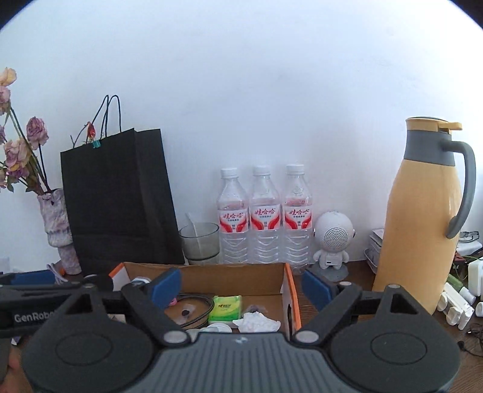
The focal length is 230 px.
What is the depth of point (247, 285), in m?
0.400
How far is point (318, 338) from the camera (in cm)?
5.5
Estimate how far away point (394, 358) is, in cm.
3.9
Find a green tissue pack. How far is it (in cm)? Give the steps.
Pixel: (225, 308)
Endpoints: (213, 307), (241, 311)
Span in the image = √((241 - 213)² + (311 - 307)²) = 28 px
Real span ≈ 4.6 cm
Depth = focal length × real span / span in the image = 230 × 4.6 / 28 = 37.8 cm
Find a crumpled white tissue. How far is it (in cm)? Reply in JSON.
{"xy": [257, 323], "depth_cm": 29.7}
